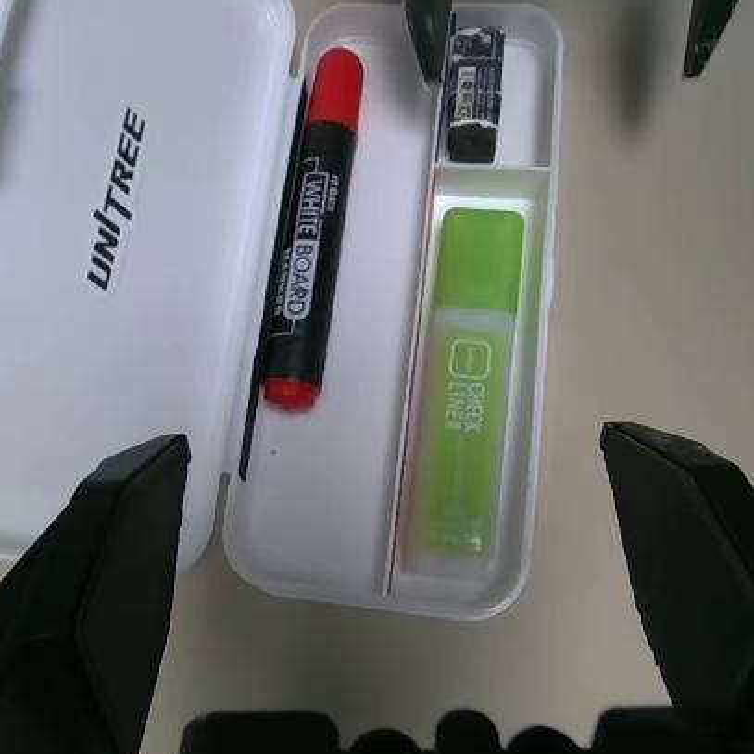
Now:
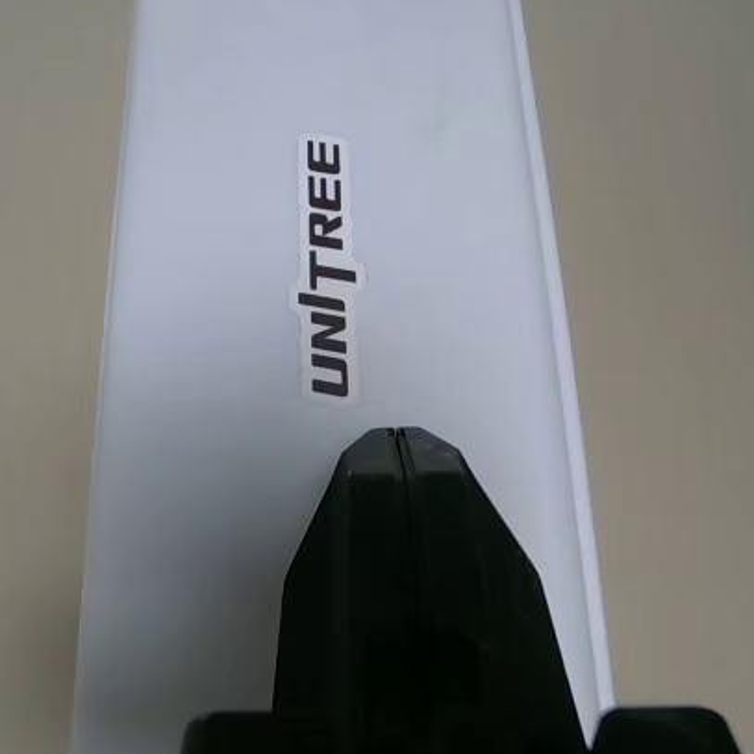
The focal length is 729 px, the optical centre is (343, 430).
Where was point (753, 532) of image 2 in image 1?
[670, 421]
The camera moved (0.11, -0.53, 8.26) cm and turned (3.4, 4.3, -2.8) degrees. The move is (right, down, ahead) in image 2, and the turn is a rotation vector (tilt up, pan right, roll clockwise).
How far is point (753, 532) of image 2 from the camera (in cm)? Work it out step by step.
Same point in image 1: (670, 421)
Lens distortion: small
With the camera's turn undone = (670, 421) rotated by (-3.4, -4.3, 2.8) degrees = (606, 478)
Disparity in x = 606 - 753 = -147 px
Pixels from centre = 606 - 343 = 263 px
Depth = (focal length * move right - pixels from centre * move ahead) / disparity = (729 * 0.11 - 263 * 8.26) / (-147) = (80.19 - 2172.38) / (-147) = -2092.19 / (-147) = 14.2 cm
